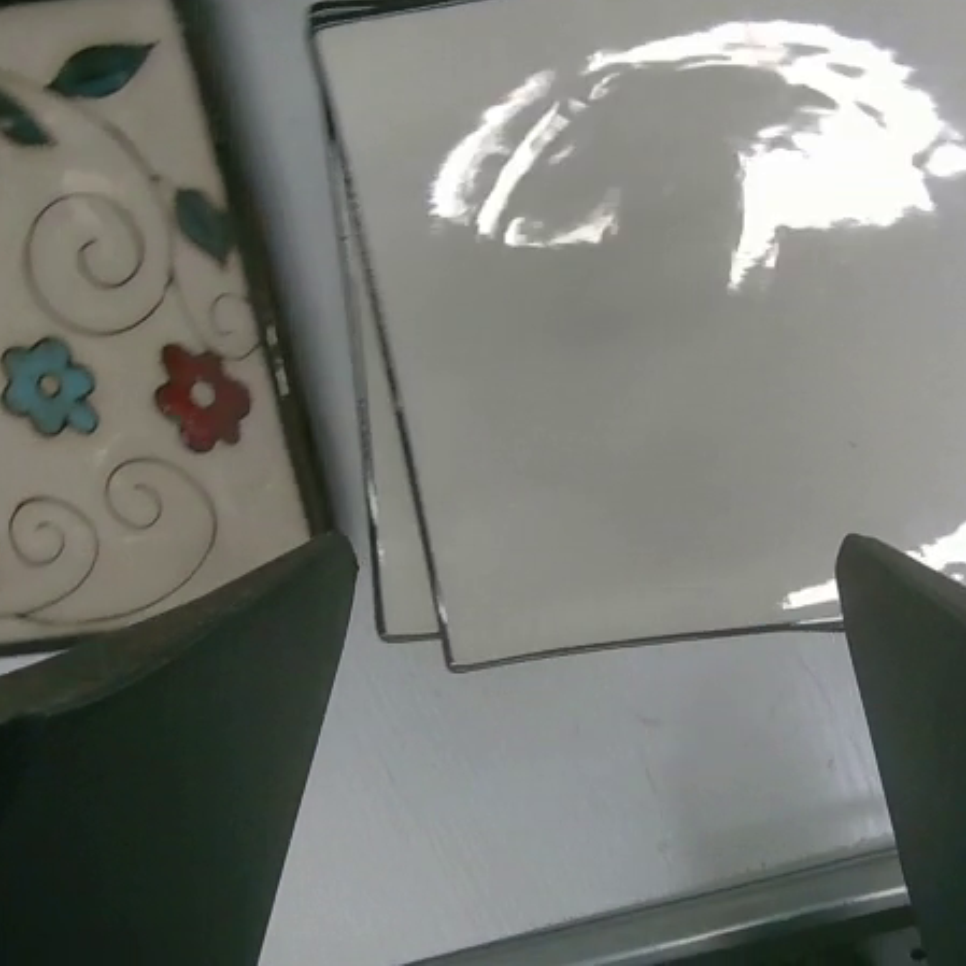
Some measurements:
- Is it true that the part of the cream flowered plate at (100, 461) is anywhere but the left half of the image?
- no
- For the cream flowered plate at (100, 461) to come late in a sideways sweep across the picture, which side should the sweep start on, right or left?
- right
